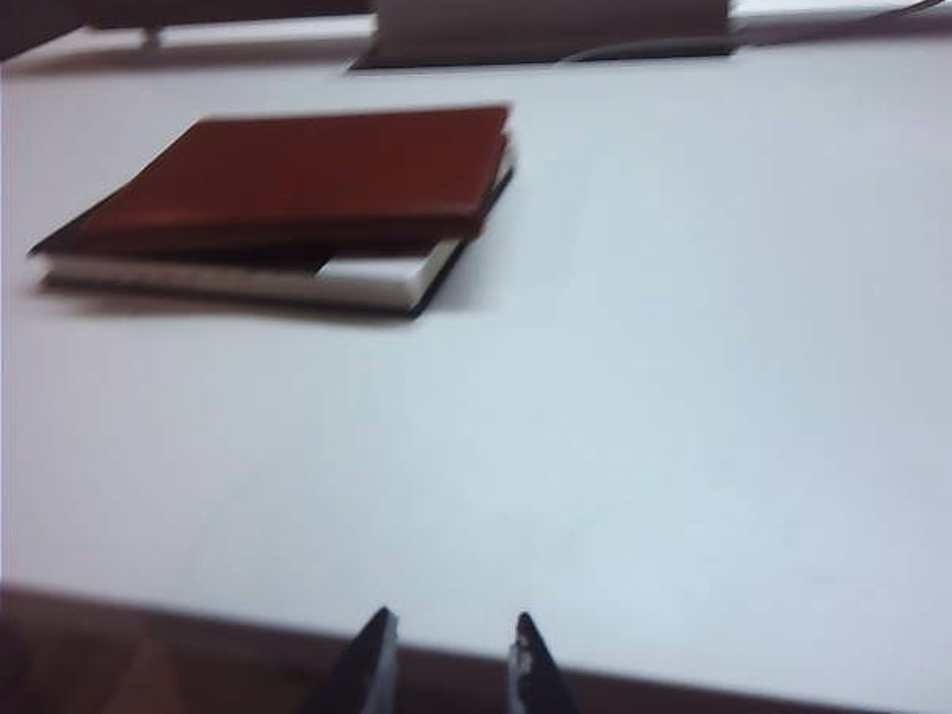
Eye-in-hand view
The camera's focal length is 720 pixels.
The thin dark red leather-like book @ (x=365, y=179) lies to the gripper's left.
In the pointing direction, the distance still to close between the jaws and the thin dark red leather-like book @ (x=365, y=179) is thirty-two centimetres.
